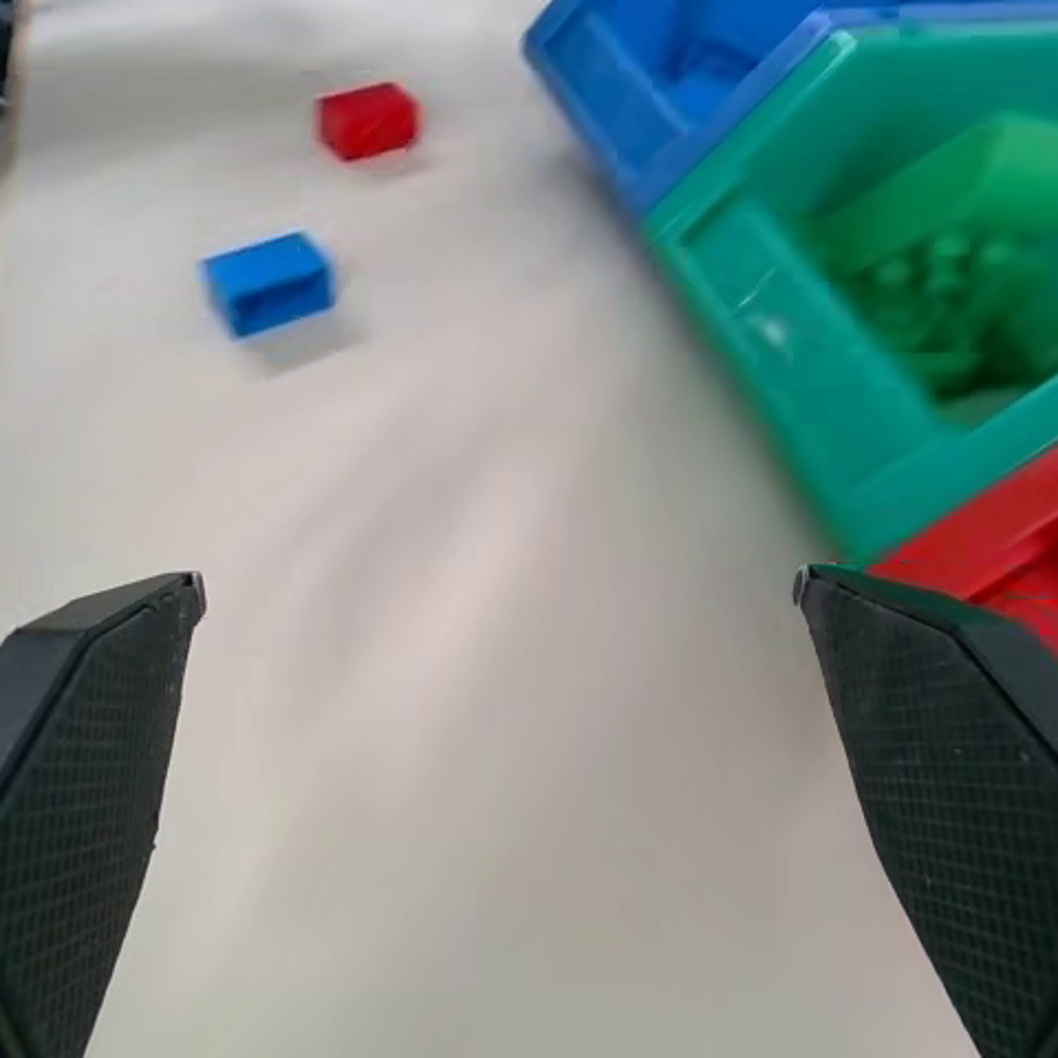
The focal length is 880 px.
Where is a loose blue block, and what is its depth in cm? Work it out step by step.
Location: (267, 285)
Edges: (258, 243), (285, 324)
Size in pixels = sqrt((285 - 258)^2 + (324 - 243)^2) = 85 px
Real size ≈ 2.4 cm
Depth = focal length * real size / size in pixels = 880 * 2.4 / 85 = 24.8 cm
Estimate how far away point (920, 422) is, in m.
0.191
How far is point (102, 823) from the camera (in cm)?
7.2
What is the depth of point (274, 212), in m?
0.303
